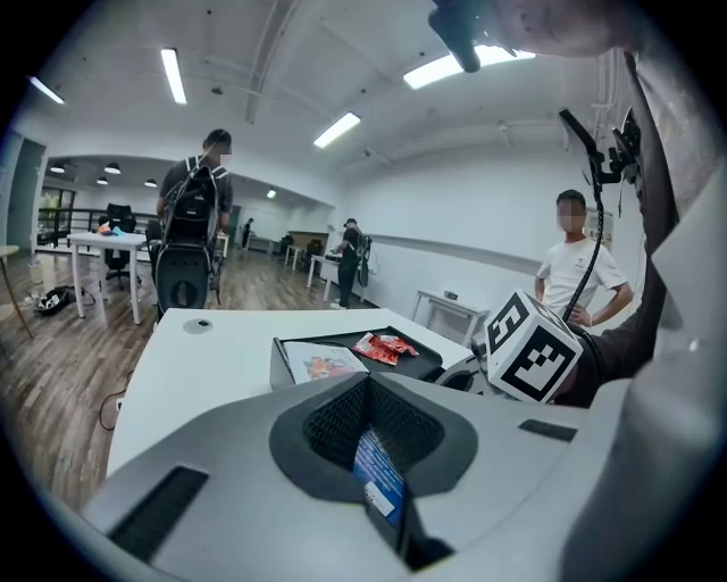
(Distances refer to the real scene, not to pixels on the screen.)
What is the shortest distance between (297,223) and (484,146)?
205.37 inches

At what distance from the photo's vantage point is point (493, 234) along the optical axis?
1.809 metres

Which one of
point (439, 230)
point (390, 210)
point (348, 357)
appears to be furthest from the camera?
point (390, 210)

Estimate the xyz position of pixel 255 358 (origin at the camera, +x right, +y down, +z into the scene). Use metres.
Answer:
(-0.197, 0.125, 0.262)

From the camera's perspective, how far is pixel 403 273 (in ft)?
9.435

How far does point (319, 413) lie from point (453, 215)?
2713 millimetres

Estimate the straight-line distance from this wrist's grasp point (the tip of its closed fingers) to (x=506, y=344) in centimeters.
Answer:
10.6

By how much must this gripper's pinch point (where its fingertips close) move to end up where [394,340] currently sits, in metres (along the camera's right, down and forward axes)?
(0.045, 0.044, 0.201)

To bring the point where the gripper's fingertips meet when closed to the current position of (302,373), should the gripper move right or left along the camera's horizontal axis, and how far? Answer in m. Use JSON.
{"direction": "left", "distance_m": 0.071}

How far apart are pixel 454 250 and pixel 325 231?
349.6 centimetres

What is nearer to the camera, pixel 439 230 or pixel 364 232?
pixel 439 230

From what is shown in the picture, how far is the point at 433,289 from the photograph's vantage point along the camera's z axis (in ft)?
8.095

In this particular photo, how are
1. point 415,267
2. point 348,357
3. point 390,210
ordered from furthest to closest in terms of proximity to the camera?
point 390,210, point 415,267, point 348,357

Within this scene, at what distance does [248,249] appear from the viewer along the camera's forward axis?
15.495ft

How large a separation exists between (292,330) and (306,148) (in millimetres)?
4507

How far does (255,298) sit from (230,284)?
0.685 meters

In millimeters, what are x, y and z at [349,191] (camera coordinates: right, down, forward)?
(-433, -2479, 4046)

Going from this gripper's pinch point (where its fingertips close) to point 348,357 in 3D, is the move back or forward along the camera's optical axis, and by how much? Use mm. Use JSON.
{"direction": "forward", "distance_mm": 117}

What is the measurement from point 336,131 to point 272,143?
1.840m

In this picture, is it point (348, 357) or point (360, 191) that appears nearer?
point (348, 357)

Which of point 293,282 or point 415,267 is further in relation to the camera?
point 293,282

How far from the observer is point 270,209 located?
4.731 metres

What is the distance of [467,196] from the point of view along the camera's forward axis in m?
2.026

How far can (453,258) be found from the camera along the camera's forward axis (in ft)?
7.374

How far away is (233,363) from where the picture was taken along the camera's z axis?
0.231 m

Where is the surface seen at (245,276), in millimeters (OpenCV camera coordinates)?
(-2458, -238, 3098)

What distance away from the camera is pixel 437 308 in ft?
7.752
